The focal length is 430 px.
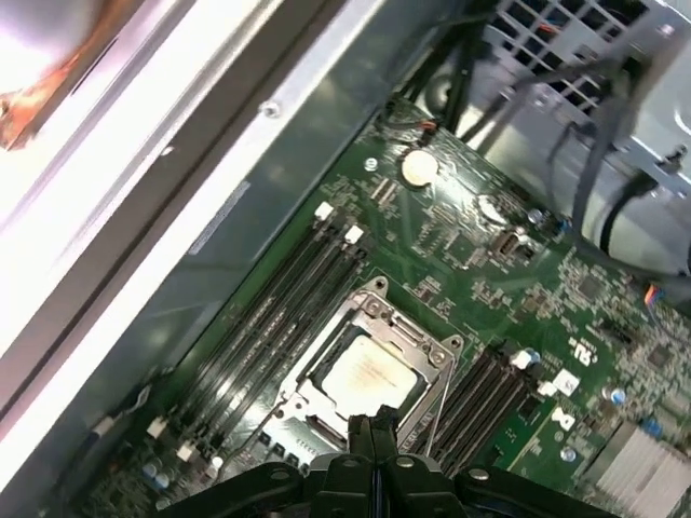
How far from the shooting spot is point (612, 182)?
266 mm

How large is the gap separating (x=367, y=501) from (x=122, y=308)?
0.069 metres

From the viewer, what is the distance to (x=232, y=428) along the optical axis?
245 mm

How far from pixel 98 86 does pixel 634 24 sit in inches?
11.56

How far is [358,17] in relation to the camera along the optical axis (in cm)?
9.8

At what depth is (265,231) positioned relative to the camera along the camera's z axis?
0.724ft

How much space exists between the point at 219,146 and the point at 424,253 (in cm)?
17.2

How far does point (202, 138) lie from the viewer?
0.316ft

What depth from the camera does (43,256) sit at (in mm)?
261

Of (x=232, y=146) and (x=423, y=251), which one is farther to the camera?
(x=423, y=251)

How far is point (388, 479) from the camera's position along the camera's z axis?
10.8 cm

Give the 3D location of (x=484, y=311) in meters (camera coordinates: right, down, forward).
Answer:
(0.082, 0.027, 0.250)

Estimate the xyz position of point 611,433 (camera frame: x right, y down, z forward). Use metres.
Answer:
(0.158, 0.100, 0.250)

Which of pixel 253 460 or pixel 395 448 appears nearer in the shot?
pixel 395 448

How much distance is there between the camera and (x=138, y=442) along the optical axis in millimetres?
245

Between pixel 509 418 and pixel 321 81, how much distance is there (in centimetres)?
21.7

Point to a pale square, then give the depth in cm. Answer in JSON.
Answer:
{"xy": [366, 379], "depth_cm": 24.0}

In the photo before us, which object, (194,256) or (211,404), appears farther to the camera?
(211,404)
